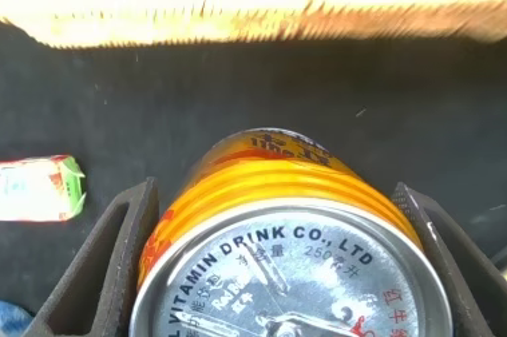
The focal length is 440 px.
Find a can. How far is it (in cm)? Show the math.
Location: (292, 316)
Endpoints: (139, 289), (443, 289)
Apparent size = 443 - 139 = 304 px
True size ≈ 6.0 cm
Distance = focal length × true size / apparent size = 440 × 6.0 / 304 = 8.7 cm
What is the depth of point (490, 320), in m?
0.094
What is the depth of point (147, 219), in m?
0.117
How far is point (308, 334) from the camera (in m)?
0.089
